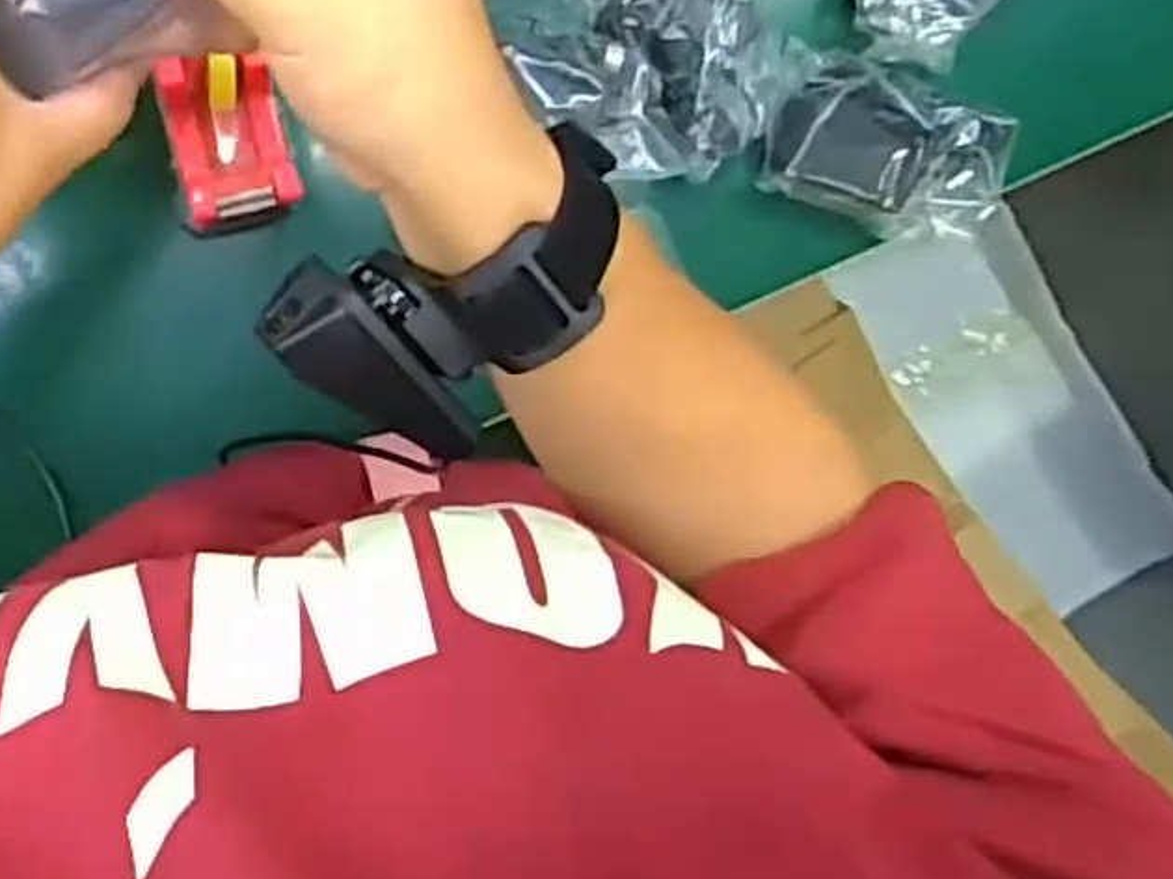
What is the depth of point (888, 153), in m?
0.601
